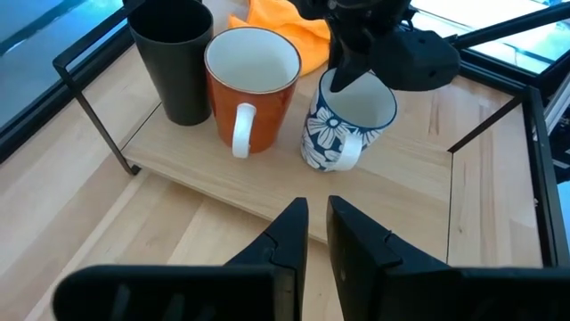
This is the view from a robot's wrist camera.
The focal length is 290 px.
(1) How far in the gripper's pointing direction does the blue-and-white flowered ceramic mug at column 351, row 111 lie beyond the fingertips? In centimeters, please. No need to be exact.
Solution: 21 cm
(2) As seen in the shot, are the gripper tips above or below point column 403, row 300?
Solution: above
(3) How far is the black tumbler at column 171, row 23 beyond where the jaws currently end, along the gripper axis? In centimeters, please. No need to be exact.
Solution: 24 cm
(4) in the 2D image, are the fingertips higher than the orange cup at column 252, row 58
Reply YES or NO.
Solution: NO
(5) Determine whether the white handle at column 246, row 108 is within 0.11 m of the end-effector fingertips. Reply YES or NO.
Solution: NO
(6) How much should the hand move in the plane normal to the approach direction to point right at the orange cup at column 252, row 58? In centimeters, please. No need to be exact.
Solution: 5 cm to the left, 6 cm up
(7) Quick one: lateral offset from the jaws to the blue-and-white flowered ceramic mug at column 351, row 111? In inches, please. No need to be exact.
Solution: 2 in to the right
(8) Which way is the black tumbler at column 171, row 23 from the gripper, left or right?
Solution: left
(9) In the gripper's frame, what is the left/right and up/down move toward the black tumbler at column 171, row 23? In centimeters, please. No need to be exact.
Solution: 13 cm to the left, 9 cm up
